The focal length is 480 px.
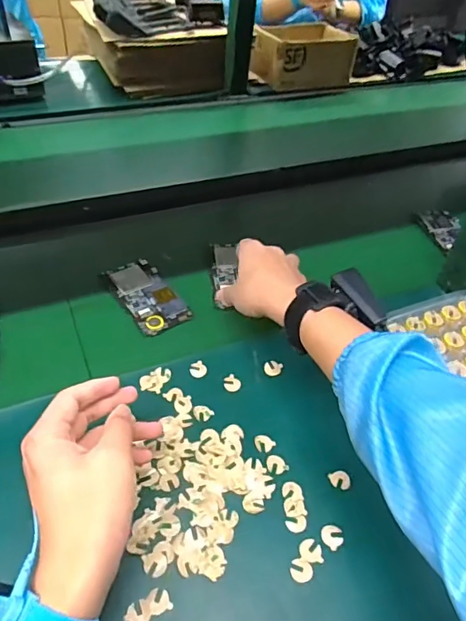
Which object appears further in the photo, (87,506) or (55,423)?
(55,423)

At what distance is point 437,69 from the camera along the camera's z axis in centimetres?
126.6

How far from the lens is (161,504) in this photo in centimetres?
41.1

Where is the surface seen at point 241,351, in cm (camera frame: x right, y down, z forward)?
(1.0, 4.6, 53.6)

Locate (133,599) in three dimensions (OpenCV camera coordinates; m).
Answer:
(-0.075, 0.217, 0.362)

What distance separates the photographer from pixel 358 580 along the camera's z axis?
38.7 centimetres

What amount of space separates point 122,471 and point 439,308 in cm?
38.3

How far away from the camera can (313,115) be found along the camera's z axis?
1154 millimetres

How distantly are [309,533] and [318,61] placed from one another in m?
1.001

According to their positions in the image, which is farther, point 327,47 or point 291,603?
point 327,47

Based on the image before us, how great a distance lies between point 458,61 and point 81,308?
1.263 m

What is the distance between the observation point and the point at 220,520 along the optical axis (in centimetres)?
40.4

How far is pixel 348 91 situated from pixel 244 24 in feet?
1.050

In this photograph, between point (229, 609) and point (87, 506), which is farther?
point (229, 609)

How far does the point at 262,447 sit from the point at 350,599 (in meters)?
0.140

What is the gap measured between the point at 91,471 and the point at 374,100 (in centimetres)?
113.9

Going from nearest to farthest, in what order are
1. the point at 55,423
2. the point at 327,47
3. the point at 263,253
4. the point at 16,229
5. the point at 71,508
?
the point at 71,508 → the point at 55,423 → the point at 263,253 → the point at 16,229 → the point at 327,47

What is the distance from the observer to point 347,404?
367 millimetres

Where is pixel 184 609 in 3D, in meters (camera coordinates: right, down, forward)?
(-0.037, 0.224, 0.361)

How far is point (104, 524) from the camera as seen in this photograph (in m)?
0.307

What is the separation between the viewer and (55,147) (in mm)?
1071

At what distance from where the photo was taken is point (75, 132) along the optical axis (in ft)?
3.482

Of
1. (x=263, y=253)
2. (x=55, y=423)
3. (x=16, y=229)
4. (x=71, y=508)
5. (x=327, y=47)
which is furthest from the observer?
(x=327, y=47)
